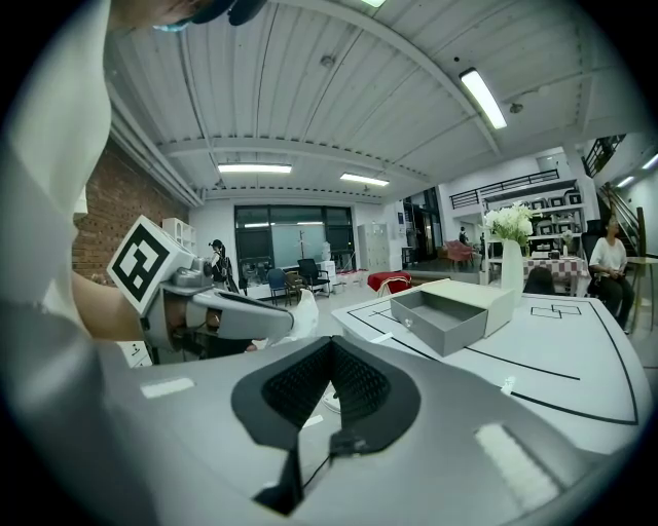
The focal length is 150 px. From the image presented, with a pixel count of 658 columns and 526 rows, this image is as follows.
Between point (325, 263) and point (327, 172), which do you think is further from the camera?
point (325, 263)

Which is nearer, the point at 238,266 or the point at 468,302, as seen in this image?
the point at 468,302

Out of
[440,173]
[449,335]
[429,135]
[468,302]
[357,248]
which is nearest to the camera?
[449,335]

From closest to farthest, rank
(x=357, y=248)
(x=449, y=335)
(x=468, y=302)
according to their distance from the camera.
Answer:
(x=449, y=335) < (x=468, y=302) < (x=357, y=248)

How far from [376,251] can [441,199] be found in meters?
3.00

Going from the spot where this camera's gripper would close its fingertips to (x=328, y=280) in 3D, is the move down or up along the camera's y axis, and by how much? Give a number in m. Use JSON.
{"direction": "down", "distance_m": 0.399}

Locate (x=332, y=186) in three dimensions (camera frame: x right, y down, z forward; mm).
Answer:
(42, -1966, 3874)

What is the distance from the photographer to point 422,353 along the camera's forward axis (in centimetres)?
24.0

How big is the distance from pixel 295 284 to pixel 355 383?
10.679ft

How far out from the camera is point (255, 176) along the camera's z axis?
2824mm

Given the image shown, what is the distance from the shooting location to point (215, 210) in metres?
3.14

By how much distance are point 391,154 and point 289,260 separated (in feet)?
11.17

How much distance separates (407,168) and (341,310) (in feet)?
12.35

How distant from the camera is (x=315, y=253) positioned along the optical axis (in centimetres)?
435.0

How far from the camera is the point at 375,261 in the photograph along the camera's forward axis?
4.42m

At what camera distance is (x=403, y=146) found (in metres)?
2.25

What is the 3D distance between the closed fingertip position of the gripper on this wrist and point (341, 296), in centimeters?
341.5

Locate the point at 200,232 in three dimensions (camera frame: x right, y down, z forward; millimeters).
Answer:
(-3038, -656, 2984)

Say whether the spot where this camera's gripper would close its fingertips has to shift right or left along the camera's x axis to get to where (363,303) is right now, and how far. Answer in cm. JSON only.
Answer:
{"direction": "right", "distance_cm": 13.5}

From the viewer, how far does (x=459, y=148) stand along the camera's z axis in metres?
2.04

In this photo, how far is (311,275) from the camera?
336.3 cm

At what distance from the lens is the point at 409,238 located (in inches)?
184.79

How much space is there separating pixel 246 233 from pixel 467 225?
7413mm

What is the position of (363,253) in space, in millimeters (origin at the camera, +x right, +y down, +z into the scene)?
(954, -220, 4504)

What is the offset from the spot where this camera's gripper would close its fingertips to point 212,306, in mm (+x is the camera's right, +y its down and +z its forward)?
(-92, -15, 2)

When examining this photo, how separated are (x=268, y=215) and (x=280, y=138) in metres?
2.26

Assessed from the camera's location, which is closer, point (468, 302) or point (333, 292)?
point (468, 302)
